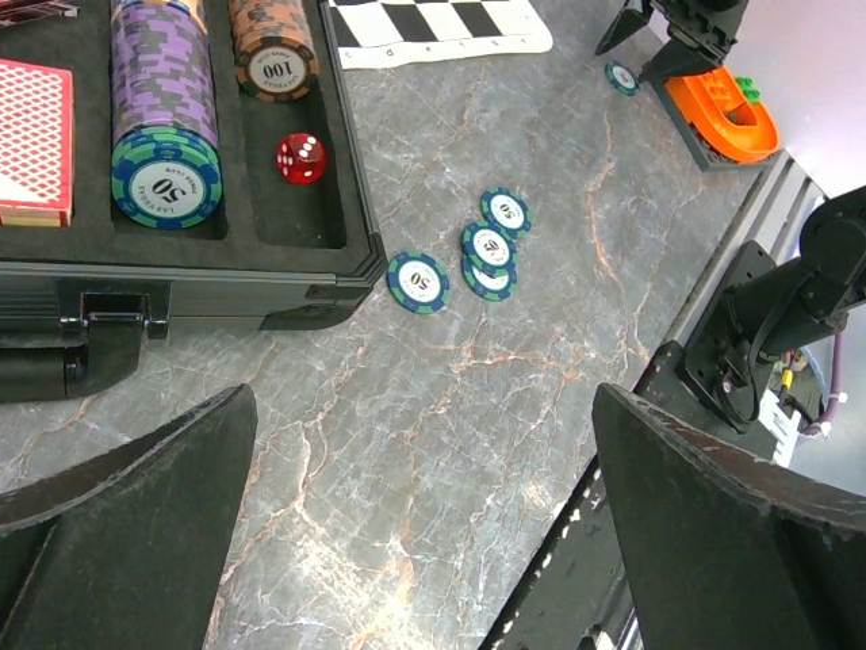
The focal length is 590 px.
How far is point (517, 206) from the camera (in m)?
0.407
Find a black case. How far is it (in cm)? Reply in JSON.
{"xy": [2, 314], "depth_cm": 20.5}
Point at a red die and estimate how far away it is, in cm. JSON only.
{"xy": [301, 155], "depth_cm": 27.2}
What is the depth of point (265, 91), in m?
0.295
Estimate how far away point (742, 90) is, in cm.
60.5
